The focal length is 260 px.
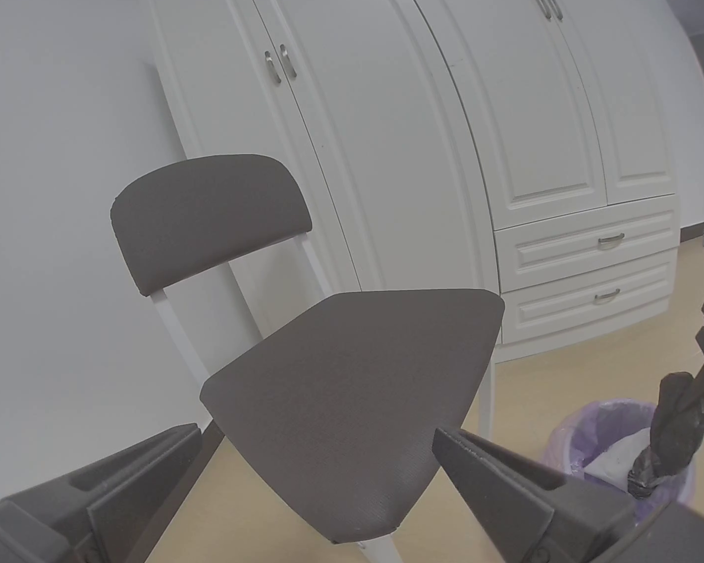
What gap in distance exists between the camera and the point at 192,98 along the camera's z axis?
0.613 meters

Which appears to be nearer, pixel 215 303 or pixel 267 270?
pixel 267 270

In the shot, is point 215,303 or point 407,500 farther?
point 215,303

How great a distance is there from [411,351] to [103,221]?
2.896 feet

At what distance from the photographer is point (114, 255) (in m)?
0.567

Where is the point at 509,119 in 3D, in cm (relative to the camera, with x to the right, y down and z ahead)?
(41.4, -41.9, 56.1)

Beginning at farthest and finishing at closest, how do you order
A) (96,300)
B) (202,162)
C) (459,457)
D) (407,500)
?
(96,300)
(202,162)
(407,500)
(459,457)

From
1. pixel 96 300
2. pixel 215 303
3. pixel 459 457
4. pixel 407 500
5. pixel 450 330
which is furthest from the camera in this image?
pixel 215 303

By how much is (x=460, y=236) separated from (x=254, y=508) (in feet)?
3.020

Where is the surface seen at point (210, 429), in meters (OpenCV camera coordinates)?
(-0.490, 0.525, 0.730)

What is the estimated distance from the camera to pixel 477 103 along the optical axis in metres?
0.560

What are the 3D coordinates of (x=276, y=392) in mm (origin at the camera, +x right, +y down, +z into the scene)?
(-90, 135, 286)

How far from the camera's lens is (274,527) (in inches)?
17.32

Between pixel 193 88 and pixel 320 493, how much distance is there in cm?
99.9

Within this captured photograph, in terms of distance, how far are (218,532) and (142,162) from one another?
1227 mm

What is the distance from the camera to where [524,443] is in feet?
1.652

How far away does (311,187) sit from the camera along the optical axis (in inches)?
27.01

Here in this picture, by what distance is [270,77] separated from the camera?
0.583 meters

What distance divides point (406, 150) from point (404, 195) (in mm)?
116

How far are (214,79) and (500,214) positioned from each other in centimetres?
90.0

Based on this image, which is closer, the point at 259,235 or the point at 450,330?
the point at 450,330

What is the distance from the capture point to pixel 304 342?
39.5cm

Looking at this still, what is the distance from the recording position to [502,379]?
2.392 ft
